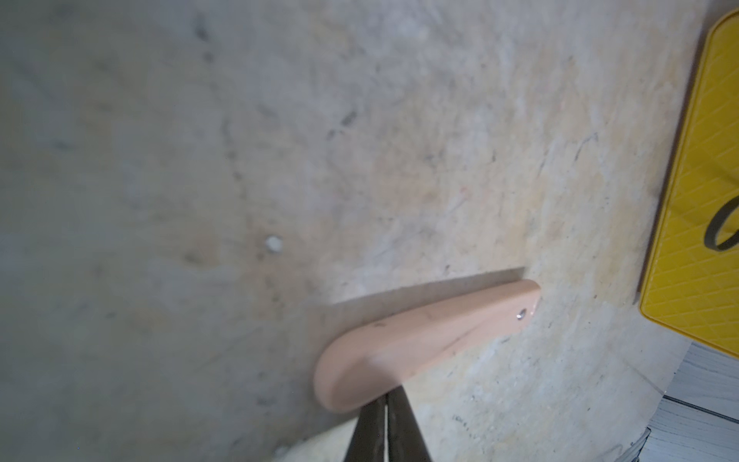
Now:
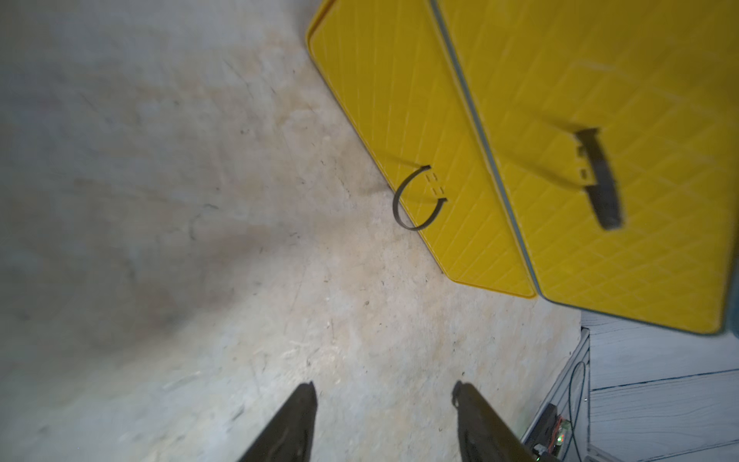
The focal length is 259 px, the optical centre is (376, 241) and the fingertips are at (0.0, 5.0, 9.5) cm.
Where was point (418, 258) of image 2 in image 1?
[632, 278]
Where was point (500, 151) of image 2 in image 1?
out of view
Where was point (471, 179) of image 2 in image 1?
out of view
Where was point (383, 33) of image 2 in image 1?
out of view
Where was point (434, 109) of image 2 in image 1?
out of view
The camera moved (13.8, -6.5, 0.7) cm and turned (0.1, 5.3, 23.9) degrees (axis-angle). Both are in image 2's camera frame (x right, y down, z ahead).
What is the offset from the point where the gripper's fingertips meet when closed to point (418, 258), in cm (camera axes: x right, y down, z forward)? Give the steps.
Same point in image 1: (632, 278)
Lens distortion: small
Corrected for the turn = (632, 278) rotated by (-0.1, -5.3, -23.9) degrees = (583, 182)
Disparity in x = 583 - 418 = 165 px
Pixels from centre = 583 - 376 = 207 px
Depth = (focal length * move right - pixels from centre * move ahead) / disparity = (259 * 13.8 - 207 * 0.7) / 165 = (3574.2 - 144.9) / 165 = 3429.3 / 165 = 20.8 cm
Right of the camera = (x - centre x) * depth / focal length = (418 - 376) * 20.8 / 259 = 3.4 cm
Down from the camera = (y - centre y) * depth / focal length = (258 - 241) * 20.8 / 259 = 1.4 cm
From the fingertips = (right, down, depth) - fingertips = (3.4, 1.4, 20.8) - (0.0, 5.0, 9.5) = (3.4, -3.6, 11.3) cm
Would the fingertips close on that exact spot? no
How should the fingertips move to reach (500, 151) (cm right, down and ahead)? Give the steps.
Same point in image 1: out of view, so can't triangulate
Depth ≈ 11.3 cm
Right of the camera ≈ 5.4 cm
Down from the camera ≈ -3.7 cm
From the fingertips = (right, down, depth) - fingertips = (5.4, -3.7, 11.3) - (0.0, 5.0, 9.5) = (5.4, -8.7, 1.8) cm
Would the fingertips close on that exact spot? no
